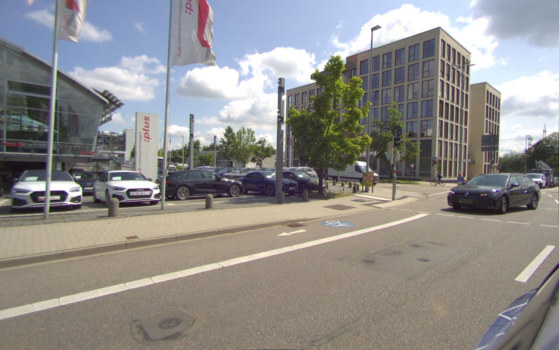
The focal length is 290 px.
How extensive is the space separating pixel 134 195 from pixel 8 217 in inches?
138

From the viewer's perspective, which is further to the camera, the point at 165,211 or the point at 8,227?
the point at 165,211

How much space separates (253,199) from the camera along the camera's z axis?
45.2 feet

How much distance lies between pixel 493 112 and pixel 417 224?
8432 cm

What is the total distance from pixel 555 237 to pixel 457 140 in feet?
193

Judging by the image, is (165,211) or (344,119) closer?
(165,211)

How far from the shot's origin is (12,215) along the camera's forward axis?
27.6 ft

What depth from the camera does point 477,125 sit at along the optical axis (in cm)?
7111

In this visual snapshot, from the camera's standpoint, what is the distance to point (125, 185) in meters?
10.7

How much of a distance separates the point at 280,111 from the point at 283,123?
0.62 meters

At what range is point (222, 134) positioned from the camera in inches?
2135

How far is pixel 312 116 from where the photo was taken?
14.6 meters

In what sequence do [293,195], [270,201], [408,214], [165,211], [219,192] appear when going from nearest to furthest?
[165,211]
[408,214]
[270,201]
[219,192]
[293,195]

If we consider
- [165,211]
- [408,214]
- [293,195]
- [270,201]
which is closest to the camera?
[165,211]

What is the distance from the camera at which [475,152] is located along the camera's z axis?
7141 cm

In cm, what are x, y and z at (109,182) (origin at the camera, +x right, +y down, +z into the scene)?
(-650, 39, 1128)

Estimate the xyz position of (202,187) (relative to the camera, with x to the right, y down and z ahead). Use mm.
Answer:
(-3687, 749, 14476)

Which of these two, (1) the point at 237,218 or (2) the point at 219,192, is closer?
(1) the point at 237,218

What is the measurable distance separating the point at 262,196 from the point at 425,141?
47332 millimetres

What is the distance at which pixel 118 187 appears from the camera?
1064 centimetres

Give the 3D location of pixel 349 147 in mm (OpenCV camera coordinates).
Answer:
(3639, -1139, 14346)

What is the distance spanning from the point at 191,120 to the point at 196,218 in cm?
1652

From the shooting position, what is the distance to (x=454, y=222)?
8.45m
